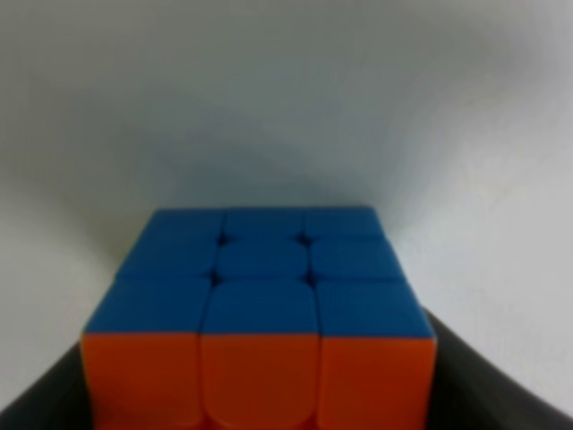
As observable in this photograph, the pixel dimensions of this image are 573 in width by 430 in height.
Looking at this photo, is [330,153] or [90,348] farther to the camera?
[330,153]

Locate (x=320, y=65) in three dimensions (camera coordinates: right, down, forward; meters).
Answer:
(0.007, -0.036, 0.124)

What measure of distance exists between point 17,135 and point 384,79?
86 millimetres

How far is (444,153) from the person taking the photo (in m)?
0.131

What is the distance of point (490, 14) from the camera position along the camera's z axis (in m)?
0.120

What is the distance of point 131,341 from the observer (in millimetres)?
91

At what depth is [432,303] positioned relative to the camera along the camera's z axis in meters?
0.147

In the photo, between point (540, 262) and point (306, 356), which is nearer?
point (306, 356)

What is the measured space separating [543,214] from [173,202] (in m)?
0.092

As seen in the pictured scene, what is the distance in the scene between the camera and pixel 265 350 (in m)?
0.092

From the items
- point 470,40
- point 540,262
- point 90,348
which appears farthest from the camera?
point 540,262

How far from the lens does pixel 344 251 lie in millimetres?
117

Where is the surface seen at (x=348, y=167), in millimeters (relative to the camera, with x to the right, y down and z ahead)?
(14, -14, 133)

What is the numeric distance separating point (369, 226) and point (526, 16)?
2.24 inches

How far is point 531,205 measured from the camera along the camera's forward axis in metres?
0.137

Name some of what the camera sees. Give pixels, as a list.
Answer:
- cube (260,279)

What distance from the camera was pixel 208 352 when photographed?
9.2 cm

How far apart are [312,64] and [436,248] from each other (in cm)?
5.6
